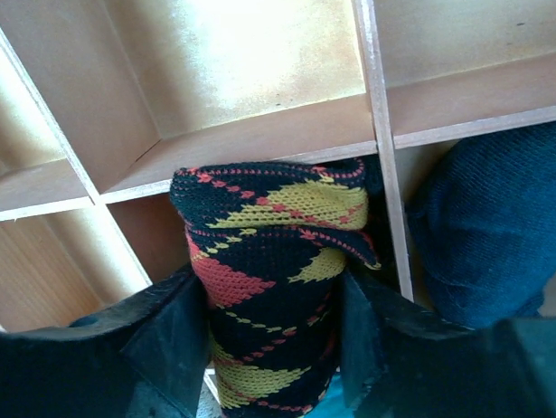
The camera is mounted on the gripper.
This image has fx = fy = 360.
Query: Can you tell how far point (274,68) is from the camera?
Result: Approximately 0.124 m
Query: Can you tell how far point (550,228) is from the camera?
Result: Approximately 0.095 m
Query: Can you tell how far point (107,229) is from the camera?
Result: Approximately 0.177 m
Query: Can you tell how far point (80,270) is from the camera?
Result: Approximately 0.195 m
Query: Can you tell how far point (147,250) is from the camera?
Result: Approximately 0.125 m
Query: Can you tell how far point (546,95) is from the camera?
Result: Approximately 0.082 m
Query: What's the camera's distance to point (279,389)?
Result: Approximately 0.112 m
